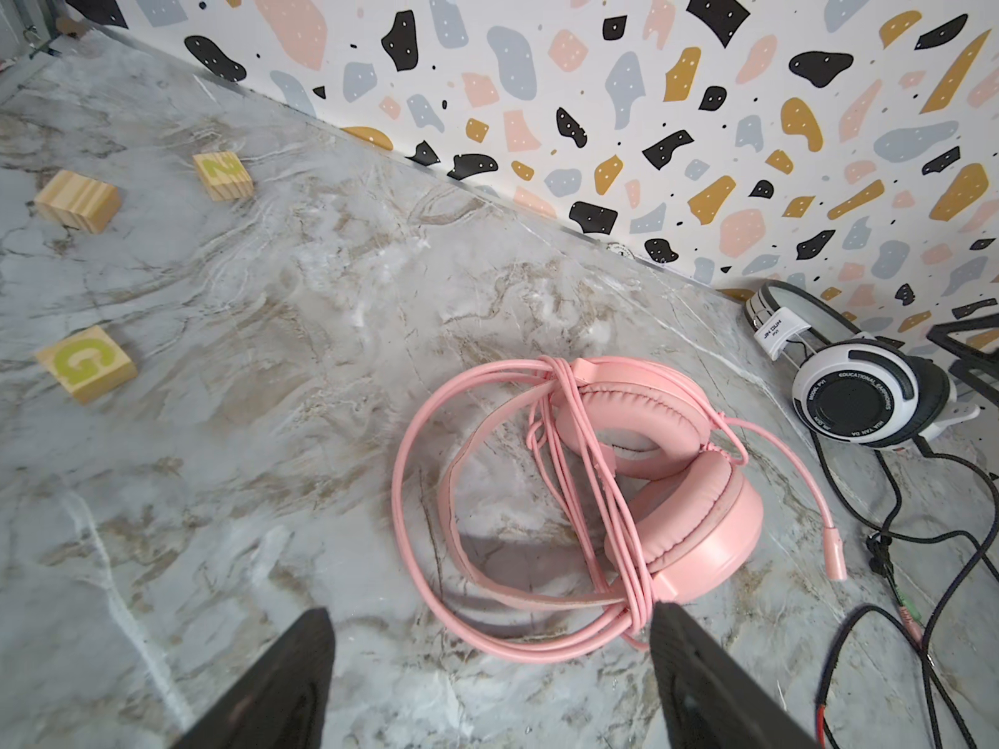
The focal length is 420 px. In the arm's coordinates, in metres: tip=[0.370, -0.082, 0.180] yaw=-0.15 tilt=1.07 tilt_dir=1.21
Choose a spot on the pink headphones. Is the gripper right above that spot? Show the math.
Pink headphones: pixel (685, 534)
Spot straight below the gripper: (378, 662)
Error right in the picture ≈ 0.146 m
Error up in the picture ≈ 0.054 m
Picture right, in the arm's axes = (cos(yaw), sin(yaw)) = (cos(-0.15), sin(-0.15)) = (0.989, -0.149)
Picture up, in the arm's axes = (-sin(yaw), cos(yaw)) = (0.149, 0.989)
Move = error right × picture right + error up × picture up = 0.146 × (0.989, -0.149) + 0.054 × (0.149, 0.989) = (0.152, 0.032) m
Goal = tip + move = (0.370, -0.082) + (0.152, 0.032) = (0.522, -0.050) m
Length of the move = √(0.152² + 0.032²) = 0.155 m
Lined up (within 0.02 m)? 0.155 ≥ 0.02, so no
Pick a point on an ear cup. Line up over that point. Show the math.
Ear cup: pixel (626, 407)
Spot straight below the gripper: (378, 662)
Error right in the picture ≈ 0.121 m
Error up in the picture ≈ 0.125 m
Picture right, in the arm's axes = (cos(yaw), sin(yaw)) = (cos(-0.15), sin(-0.15)) = (0.989, -0.149)
Picture up, in the arm's axes = (-sin(yaw), cos(yaw)) = (0.149, 0.989)
Move = error right × picture right + error up × picture up = 0.121 × (0.989, -0.149) + 0.125 × (0.149, 0.989) = (0.138, 0.106) m
Goal = tip + move = (0.370, -0.082) + (0.138, 0.106) = (0.508, 0.024) m
Length of the move = √(0.138² + 0.106²) = 0.174 m
Lined up to begin with (within 0.02 m)? 0.174 ≥ 0.02, so no
